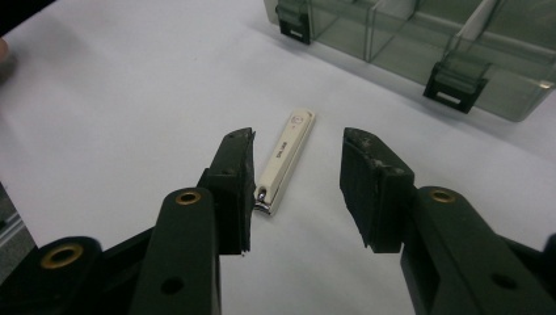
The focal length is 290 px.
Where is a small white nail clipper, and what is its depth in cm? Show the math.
Pixel: (278, 171)
Edge pixels: (272, 155), (295, 165)
Apparent size = sqrt((295 - 272)^2 + (165 - 155)^2) = 25 px
Real size: about 1.5 cm
Distance from the camera = focal length * real size / apparent size = 290 * 1.5 / 25 = 17.4 cm
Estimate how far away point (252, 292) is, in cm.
14.1
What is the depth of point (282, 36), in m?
0.231
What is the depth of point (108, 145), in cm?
21.0
